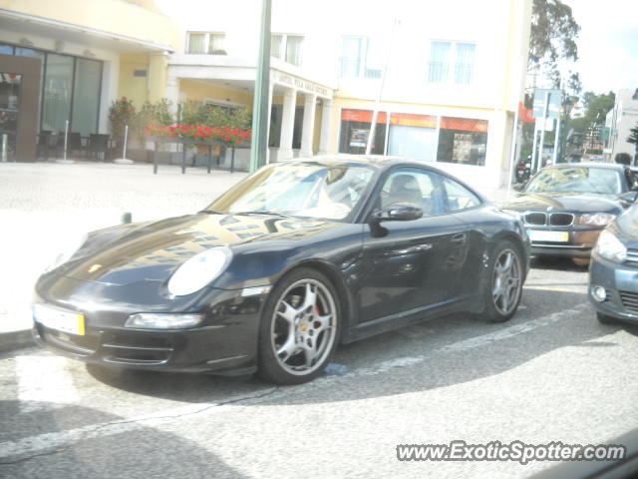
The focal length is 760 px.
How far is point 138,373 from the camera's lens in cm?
447

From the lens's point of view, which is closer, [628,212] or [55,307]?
[55,307]

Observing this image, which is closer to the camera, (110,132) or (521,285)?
(521,285)

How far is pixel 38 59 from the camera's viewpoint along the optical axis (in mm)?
21750

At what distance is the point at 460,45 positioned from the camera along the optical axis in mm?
33469

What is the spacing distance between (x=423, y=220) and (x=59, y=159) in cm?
2231

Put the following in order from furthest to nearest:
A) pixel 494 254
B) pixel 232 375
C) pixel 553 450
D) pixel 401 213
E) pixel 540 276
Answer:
pixel 540 276 → pixel 494 254 → pixel 401 213 → pixel 232 375 → pixel 553 450

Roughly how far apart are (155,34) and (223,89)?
4.47 meters

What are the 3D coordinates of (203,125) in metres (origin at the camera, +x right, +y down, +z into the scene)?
(-3.82, -3.79, 25.23)

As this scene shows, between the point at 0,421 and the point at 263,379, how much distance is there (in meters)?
1.39

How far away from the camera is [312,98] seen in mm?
33125

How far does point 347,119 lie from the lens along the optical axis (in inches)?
1405

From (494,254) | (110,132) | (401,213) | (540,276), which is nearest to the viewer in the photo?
(401,213)

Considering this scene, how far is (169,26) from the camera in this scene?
31297 mm

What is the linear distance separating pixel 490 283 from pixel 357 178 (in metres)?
1.56

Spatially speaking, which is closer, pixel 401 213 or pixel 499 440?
pixel 499 440

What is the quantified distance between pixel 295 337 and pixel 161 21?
28.2m

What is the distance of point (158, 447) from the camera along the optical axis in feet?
10.9

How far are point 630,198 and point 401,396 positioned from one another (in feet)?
24.4

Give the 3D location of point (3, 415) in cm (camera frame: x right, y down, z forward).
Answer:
(-153, 85, 368)

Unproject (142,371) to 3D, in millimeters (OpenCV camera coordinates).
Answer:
(-1049, 783, 4508)

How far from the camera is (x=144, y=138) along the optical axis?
28531 mm

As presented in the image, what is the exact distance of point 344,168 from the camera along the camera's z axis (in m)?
5.40
